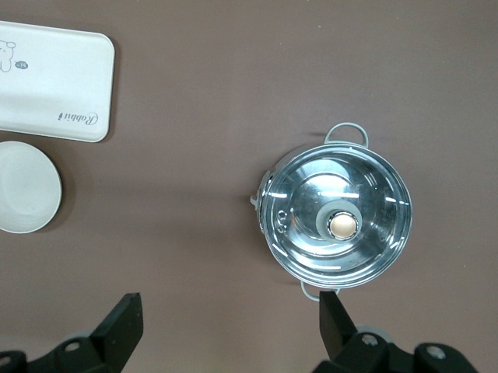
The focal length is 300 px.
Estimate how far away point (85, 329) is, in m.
0.688
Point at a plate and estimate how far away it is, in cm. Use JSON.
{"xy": [29, 180], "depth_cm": 65.3}
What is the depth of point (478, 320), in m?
0.626
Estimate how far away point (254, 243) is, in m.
0.641
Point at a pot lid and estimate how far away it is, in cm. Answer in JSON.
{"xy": [336, 205], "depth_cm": 45.3}
